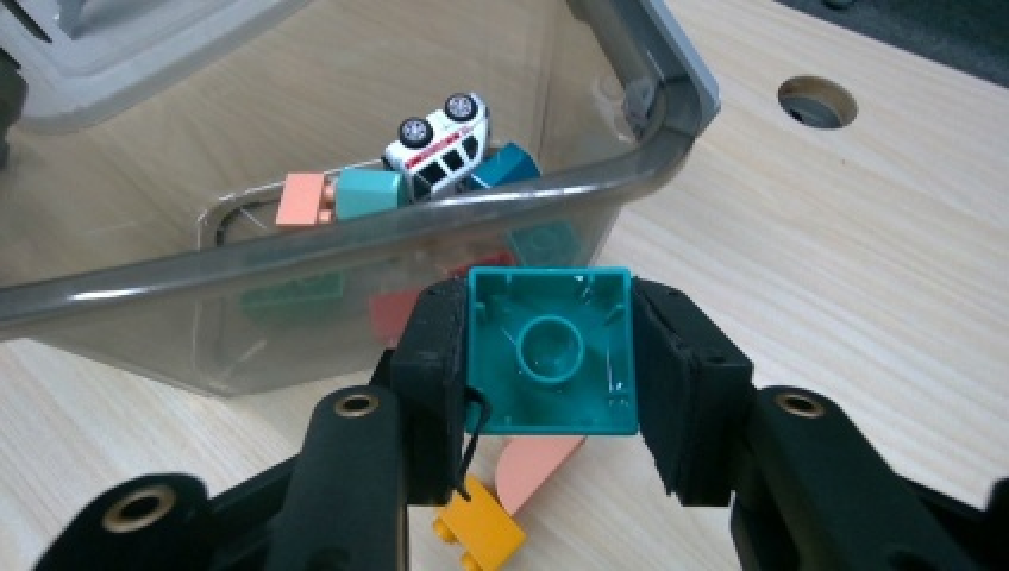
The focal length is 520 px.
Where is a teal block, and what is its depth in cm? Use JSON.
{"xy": [550, 353], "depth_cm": 10.3}
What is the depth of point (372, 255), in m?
0.135
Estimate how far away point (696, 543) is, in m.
0.214
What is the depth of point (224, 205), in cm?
29.7
